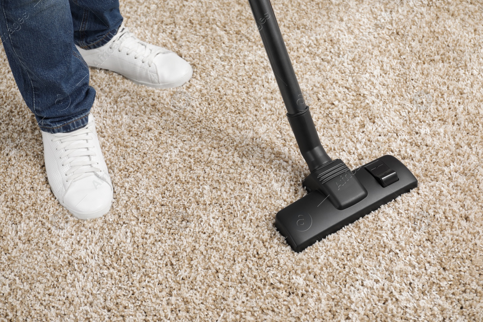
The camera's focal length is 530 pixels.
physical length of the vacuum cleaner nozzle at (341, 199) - 9.5 inches
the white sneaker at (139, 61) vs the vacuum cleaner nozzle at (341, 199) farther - The white sneaker
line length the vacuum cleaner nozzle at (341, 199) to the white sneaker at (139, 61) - 21.2 inches
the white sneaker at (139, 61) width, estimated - 3.4 inches
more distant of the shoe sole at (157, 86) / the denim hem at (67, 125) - The shoe sole
